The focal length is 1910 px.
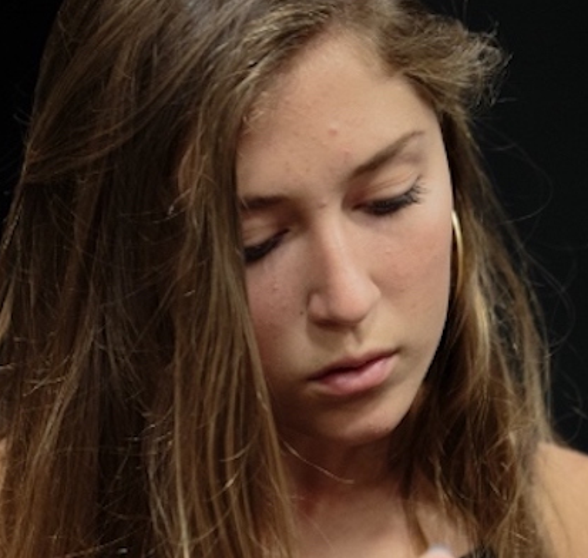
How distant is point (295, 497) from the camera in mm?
1388

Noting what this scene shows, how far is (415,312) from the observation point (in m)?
1.27

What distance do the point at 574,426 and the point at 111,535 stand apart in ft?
5.05

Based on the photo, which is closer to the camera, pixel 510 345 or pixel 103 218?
pixel 103 218

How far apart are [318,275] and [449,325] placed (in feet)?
0.79

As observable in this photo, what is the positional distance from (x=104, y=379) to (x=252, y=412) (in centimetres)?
11

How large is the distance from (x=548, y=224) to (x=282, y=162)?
4.66 ft

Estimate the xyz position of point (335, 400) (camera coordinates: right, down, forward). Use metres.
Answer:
(0.03, 0.08, 1.27)

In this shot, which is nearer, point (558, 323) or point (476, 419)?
point (476, 419)

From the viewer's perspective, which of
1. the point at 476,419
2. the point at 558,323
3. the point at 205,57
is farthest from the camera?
the point at 558,323

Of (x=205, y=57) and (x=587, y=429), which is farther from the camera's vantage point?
(x=587, y=429)

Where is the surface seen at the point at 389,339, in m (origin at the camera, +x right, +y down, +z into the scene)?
(0.06, 0.04, 1.25)

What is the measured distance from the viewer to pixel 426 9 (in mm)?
1379

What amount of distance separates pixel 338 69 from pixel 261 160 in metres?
0.09

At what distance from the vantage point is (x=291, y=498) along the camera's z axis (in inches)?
52.7

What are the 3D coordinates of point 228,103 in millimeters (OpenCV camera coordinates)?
(-41, -110, 1198)

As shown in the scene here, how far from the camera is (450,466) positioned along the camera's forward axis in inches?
56.7

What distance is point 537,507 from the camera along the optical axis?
145cm

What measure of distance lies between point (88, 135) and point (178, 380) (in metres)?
0.17

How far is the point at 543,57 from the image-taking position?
8.44ft

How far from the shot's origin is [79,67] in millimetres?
1262

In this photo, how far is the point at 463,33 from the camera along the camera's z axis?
1386 millimetres

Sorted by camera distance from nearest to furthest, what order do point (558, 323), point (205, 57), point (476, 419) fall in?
point (205, 57), point (476, 419), point (558, 323)
